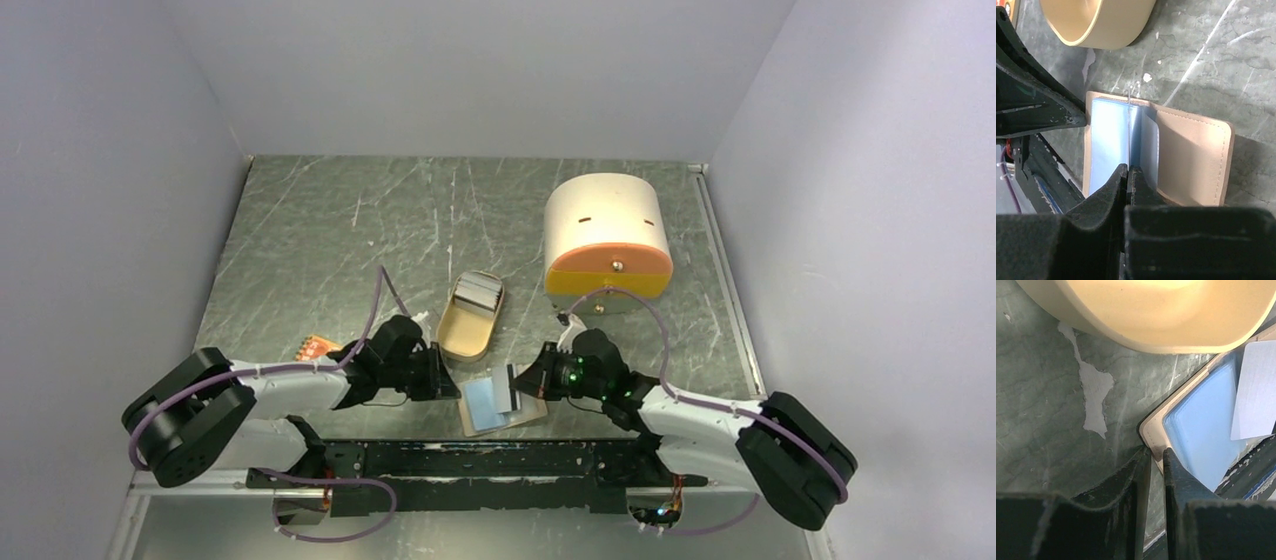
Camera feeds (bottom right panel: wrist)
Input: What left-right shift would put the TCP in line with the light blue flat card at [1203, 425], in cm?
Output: 3.1 cm right.
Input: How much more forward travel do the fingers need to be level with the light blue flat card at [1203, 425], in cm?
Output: About 2.3 cm.
